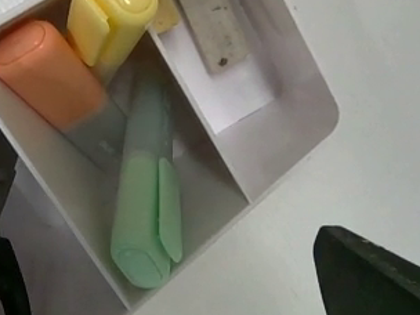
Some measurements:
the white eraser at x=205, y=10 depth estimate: 243 millimeters.
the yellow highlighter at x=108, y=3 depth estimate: 142 millimeters.
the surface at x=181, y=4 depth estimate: 245 millimeters.
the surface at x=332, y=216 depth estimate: 299 millimeters.
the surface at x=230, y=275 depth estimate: 299 millimeters.
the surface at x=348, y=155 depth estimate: 291 millimeters.
